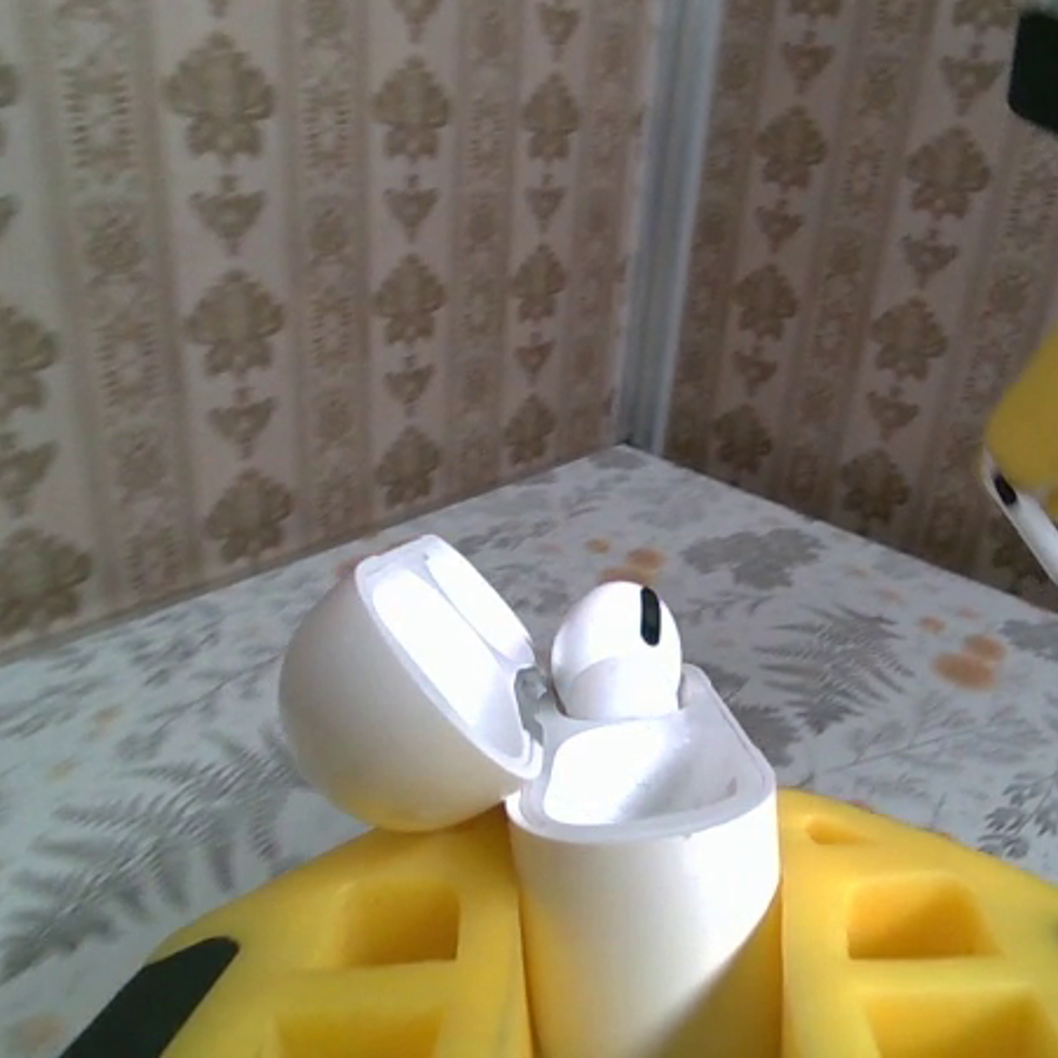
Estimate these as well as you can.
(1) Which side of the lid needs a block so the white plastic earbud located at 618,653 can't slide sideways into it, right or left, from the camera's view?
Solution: right
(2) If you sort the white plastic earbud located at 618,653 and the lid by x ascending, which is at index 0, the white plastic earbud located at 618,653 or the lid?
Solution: the lid
